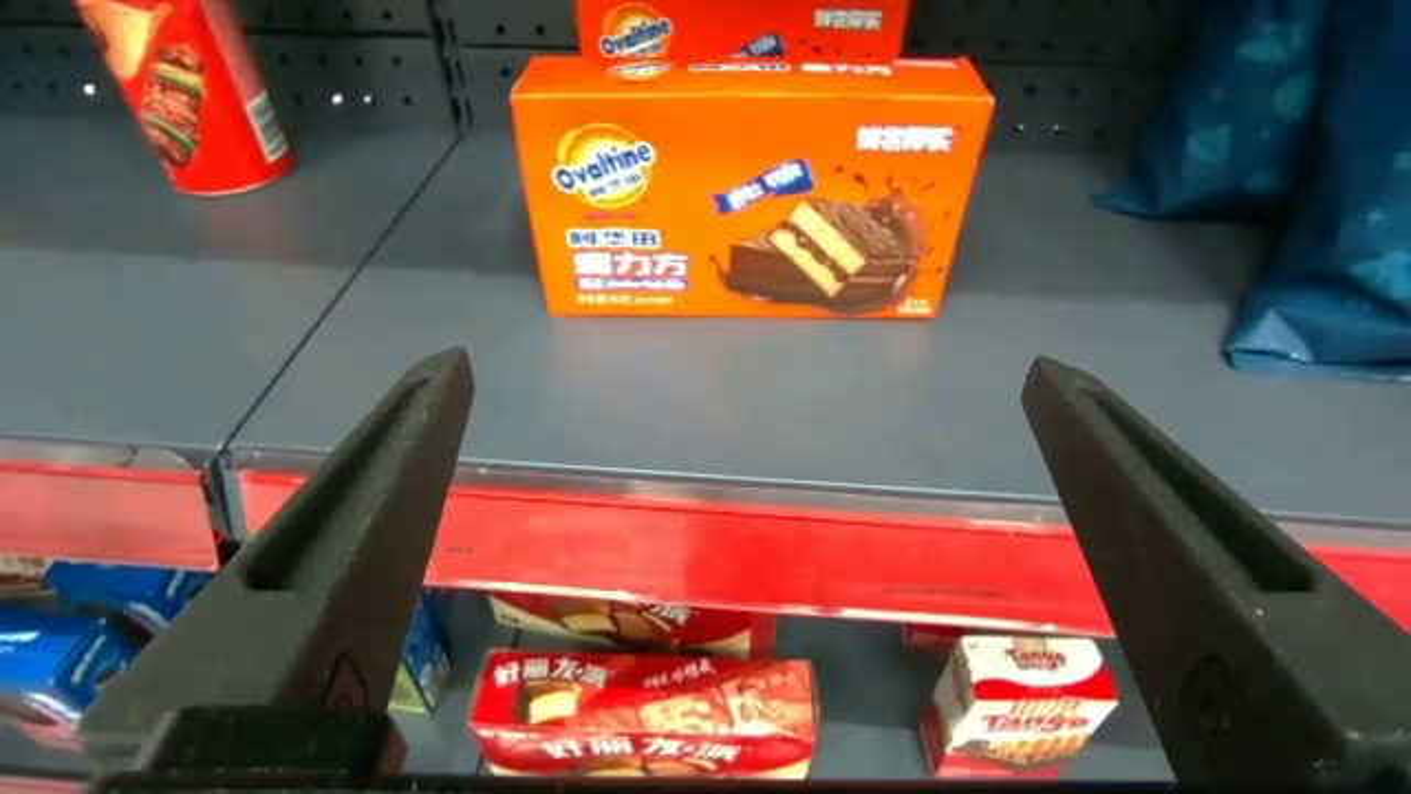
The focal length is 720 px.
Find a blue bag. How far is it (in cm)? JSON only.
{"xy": [1218, 166], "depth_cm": 37.7}
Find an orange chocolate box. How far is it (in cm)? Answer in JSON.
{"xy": [600, 715], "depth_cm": 48.6}
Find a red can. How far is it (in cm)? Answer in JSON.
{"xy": [173, 47], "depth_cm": 35.9}
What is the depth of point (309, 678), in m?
0.069
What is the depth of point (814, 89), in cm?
27.8
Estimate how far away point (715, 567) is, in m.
0.265
